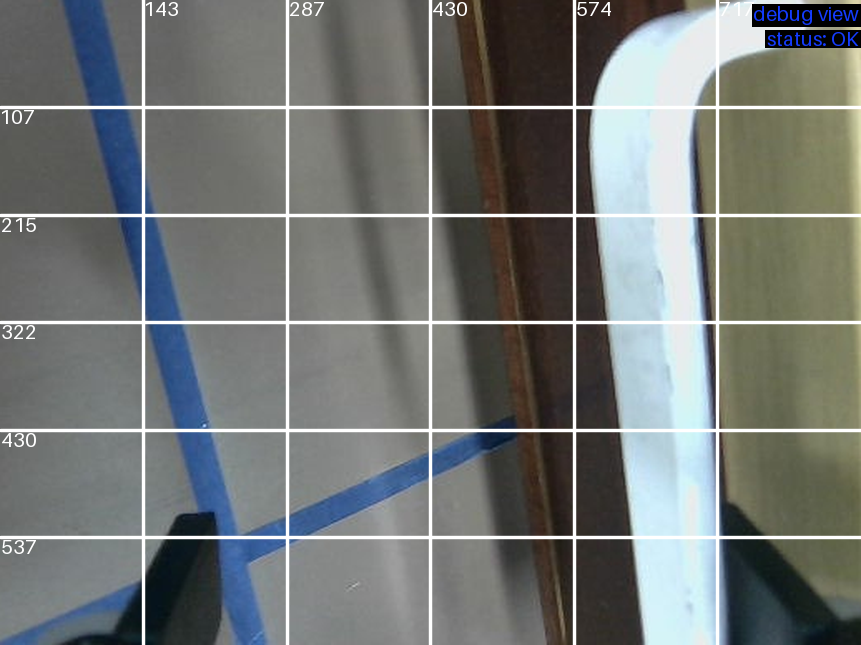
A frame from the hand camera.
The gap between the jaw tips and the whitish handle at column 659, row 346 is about 0.062 meters.
